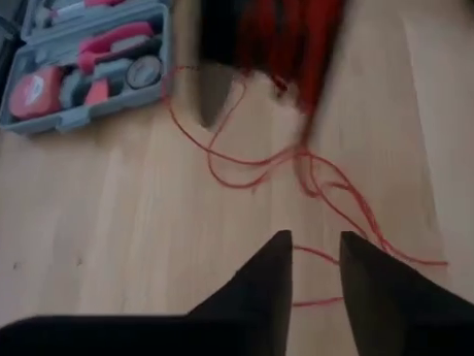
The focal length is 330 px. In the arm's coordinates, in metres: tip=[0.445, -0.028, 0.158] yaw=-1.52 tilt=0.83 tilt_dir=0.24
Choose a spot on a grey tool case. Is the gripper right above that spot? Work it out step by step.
Grey tool case: pixel (51, 50)
Going straight down, the gripper lands at: (344, 306)
Offset right in the picture ≈ -0.320 m
Offset up in the picture ≈ 0.295 m
Picture right, in the arm's axes = (cos(yaw), sin(yaw)) = (cos(-1.52), sin(-1.52)) = (0.051, -0.999)
Picture up, in the arm's axes = (-sin(yaw), cos(yaw)) = (0.999, 0.051)
Move = offset right × picture right + offset up × picture up = -0.320 × (0.051, -0.999) + 0.295 × (0.999, 0.051) = (0.278, 0.335) m
New position = tip + move = (0.445, -0.028) + (0.278, 0.335) = (0.723, 0.307) m
Length of the move = √(0.278² + 0.335²) = 0.435 m
Lined up (within 0.02 m)? 0.435 ≥ 0.02, so no
